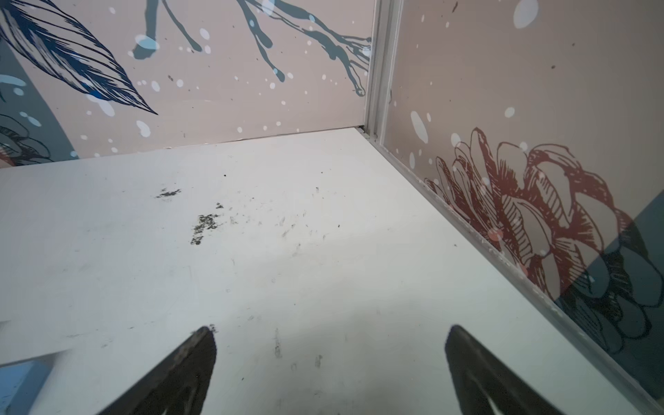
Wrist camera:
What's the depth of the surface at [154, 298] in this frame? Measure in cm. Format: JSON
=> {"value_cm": 20.3}
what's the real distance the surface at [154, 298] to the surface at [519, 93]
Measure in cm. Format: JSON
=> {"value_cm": 39.5}
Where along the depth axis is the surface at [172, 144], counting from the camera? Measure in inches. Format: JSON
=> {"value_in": 17.8}
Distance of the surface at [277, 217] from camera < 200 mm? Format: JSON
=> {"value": false}
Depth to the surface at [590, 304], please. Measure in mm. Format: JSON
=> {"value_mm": 221}
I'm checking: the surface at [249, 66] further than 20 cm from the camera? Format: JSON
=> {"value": true}
